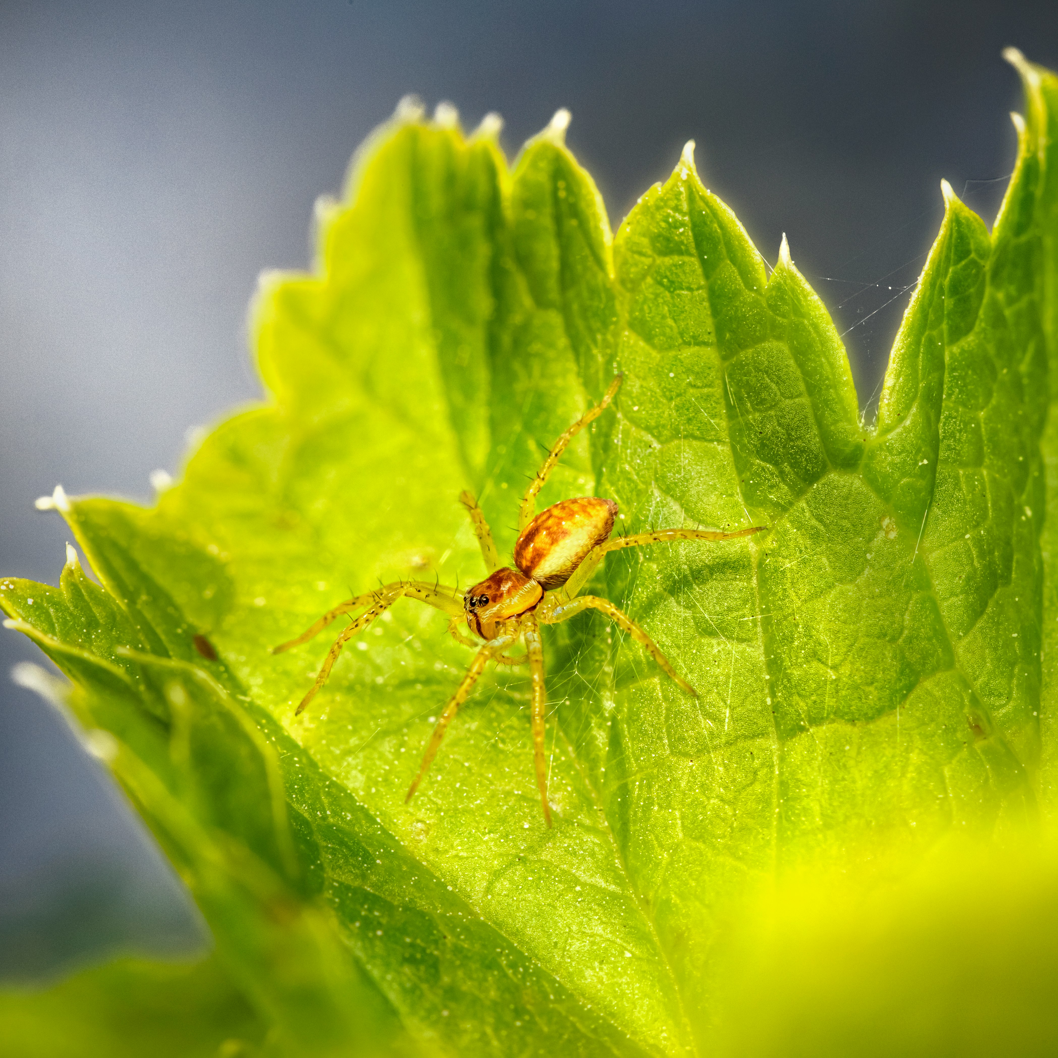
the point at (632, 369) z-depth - 3.8 cm
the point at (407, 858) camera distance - 3.5 cm
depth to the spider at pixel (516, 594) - 4.4 cm
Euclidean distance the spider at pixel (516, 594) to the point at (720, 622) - 0.9 cm
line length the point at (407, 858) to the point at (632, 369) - 1.4 cm
